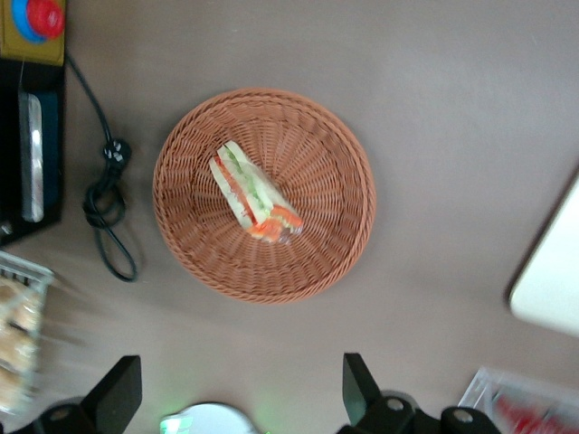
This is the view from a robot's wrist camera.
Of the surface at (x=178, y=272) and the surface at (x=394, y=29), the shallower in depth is the surface at (x=394, y=29).
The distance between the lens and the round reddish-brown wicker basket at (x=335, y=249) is 50cm.
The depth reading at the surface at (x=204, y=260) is 51cm.
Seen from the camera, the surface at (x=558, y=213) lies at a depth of 49cm.
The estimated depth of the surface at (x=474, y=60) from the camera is 44cm.
